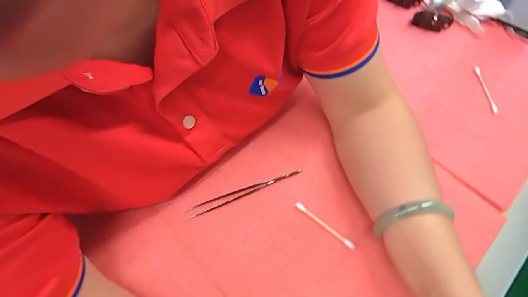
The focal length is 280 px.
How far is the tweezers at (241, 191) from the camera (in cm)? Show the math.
Edges: (188, 217), (301, 169)
Physical span across the view ≈ 13.9 cm
Apparent span = √((301 - 188)² + (217 - 169)²) = 123 px
Distance from the camera = focal length · physical span / apparent span = 280 · 13.9 / 123 = 31.6 cm
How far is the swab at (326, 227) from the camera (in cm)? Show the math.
Edges: (295, 203), (355, 248)
Physical span across the view ≈ 7.9 cm
Apparent span = √((355 - 295)² + (248 - 203)²) = 75 px
Distance from the camera = focal length · physical span / apparent span = 280 · 7.9 / 75 = 29.5 cm
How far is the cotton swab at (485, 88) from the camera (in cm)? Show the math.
Edges: (475, 66), (497, 114)
Physical span across the view ≈ 7.0 cm
Apparent span = √((497 - 475)² + (114 - 66)²) = 53 px
Distance from the camera = focal length · physical span / apparent span = 280 · 7.0 / 53 = 37.0 cm
